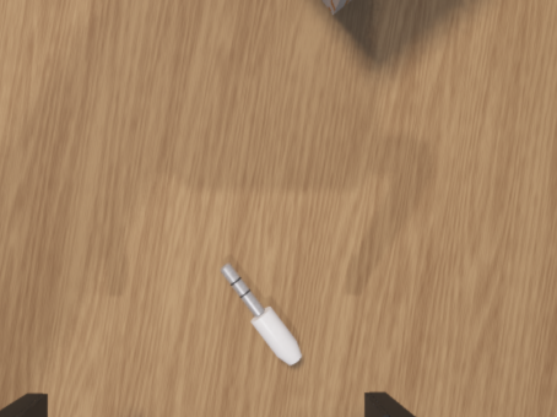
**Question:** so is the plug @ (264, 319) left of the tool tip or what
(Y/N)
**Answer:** N

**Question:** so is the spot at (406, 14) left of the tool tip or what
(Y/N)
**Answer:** N

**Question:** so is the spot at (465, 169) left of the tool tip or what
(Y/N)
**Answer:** N

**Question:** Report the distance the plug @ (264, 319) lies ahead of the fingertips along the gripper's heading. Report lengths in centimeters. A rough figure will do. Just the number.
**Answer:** 5

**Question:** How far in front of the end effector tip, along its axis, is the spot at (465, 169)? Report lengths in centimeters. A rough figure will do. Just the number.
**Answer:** 6

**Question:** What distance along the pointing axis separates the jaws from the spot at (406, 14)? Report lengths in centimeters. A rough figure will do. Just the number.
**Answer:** 6

